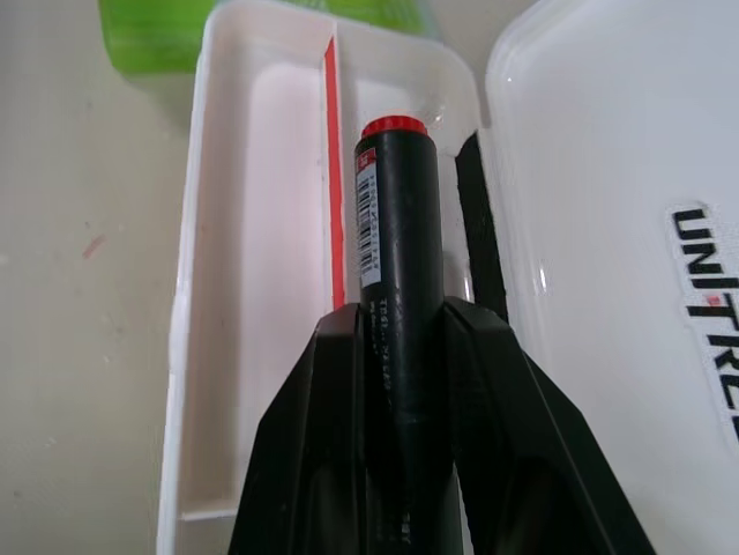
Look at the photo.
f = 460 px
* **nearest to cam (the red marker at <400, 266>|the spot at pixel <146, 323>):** The red marker at <400, 266>
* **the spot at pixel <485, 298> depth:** 0.135 m
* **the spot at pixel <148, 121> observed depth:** 0.138 m
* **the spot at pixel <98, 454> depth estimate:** 0.110 m
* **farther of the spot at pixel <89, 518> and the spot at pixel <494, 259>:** The spot at pixel <494, 259>
